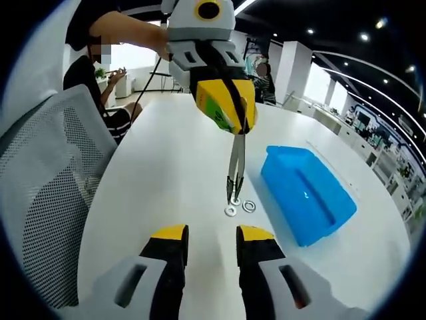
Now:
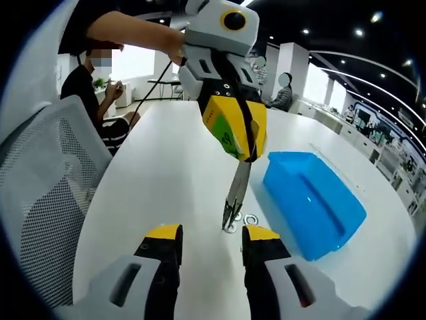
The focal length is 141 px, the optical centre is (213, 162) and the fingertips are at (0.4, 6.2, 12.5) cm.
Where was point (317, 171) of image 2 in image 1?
[312, 167]
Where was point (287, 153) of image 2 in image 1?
[285, 148]
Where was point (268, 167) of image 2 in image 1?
[266, 159]
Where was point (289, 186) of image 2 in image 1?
[286, 179]
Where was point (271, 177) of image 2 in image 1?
[269, 170]
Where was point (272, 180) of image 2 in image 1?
[269, 172]
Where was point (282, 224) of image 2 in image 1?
[278, 212]
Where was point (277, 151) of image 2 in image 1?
[275, 145]
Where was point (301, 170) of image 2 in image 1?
[297, 165]
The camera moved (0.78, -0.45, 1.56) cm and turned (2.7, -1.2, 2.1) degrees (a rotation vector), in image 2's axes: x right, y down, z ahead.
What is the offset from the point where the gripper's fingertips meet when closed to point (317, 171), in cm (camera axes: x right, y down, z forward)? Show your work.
In image 1: (312, 167)
Lens distortion: too large to triangulate
Estimated depth ≈ 21.5 cm
Right of the camera ≈ 19.7 cm
Down from the camera ≈ 1.7 cm
Offset = (right, down, depth) - fingertips = (19.7, 1.7, 21.5) - (0.4, 6.2, 12.5) = (19.3, -4.5, 9.0) cm
Between the fingers? no
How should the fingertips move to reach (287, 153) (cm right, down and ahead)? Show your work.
In image 1: (285, 148)
Lens distortion: small
With the camera's turn undone = (285, 148) rotated by (-2.7, 1.2, -2.1) degrees = (288, 152)
Parallax in x = 288 - 287 = 1 px, too small to triangulate
Estimated depth ≈ 21.0 cm
Right of the camera ≈ 12.3 cm
Down from the camera ≈ -1.5 cm
Offset = (right, down, depth) - fingertips = (12.3, -1.5, 21.0) - (0.4, 6.2, 12.5) = (11.9, -7.7, 8.5) cm
Between the fingers? no
